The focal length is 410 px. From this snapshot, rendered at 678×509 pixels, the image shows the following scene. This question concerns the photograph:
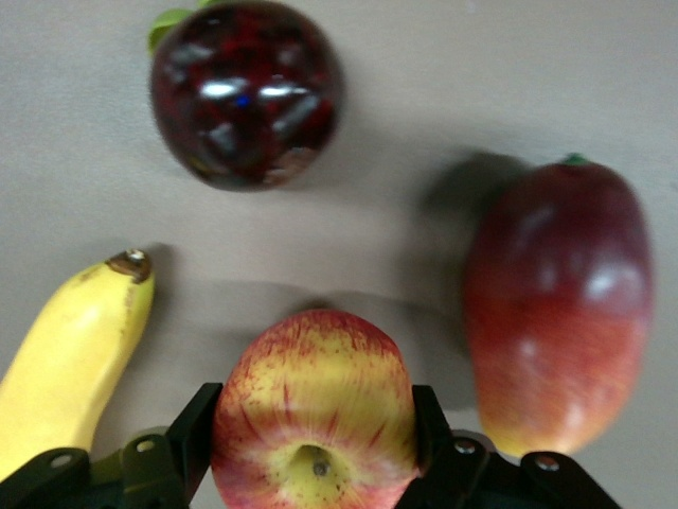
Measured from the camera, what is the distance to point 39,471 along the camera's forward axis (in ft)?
0.320

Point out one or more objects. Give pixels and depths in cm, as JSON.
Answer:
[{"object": "apple", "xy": [311, 408], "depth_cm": 12.5}, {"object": "mango", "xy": [557, 309], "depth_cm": 13.3}, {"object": "dark fruit", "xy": [246, 89], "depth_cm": 11.4}]

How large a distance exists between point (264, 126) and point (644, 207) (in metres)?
0.172

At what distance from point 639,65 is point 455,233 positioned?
0.329 feet

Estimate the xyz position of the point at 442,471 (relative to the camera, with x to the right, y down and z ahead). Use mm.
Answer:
(24, 51, 97)

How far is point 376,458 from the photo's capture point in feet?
0.412

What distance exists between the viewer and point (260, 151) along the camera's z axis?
0.394ft

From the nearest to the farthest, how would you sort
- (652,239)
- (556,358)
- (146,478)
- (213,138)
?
(146,478), (213,138), (556,358), (652,239)

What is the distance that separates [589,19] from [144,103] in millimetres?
179

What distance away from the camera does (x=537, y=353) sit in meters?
0.140

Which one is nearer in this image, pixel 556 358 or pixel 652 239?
pixel 556 358

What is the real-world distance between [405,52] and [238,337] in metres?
0.141

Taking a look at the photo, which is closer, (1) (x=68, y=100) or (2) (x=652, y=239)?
(1) (x=68, y=100)

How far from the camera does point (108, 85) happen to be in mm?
158

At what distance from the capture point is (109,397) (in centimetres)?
17.8

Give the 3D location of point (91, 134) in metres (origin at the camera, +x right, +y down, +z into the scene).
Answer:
(-0.100, -0.050, 0.163)

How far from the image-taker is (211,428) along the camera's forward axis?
0.147m

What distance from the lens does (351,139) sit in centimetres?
16.9
